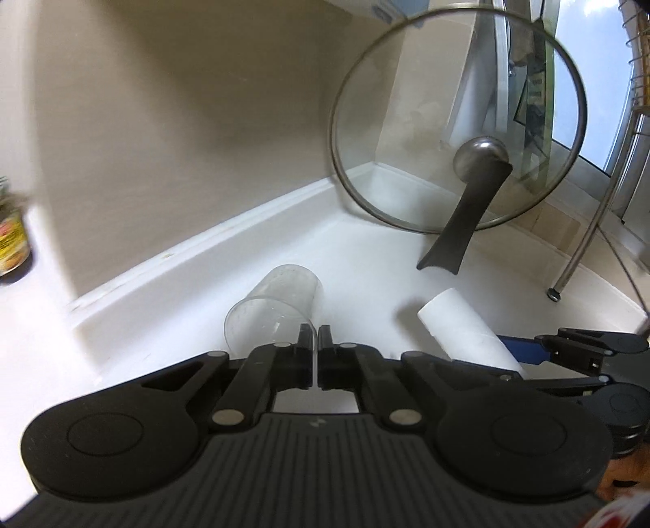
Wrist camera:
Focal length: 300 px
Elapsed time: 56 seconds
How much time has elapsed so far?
56 seconds
What's the range from the camera to the white counter at [366, 284], in centimetres?
31.1
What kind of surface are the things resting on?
A white countertop
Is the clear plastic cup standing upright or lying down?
Lying on its side
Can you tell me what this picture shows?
A black gripper reaches toward a clear plastic cup lying on a white counter, with a white cylinder, a round glass lid, a small jar and a wire rack around it.
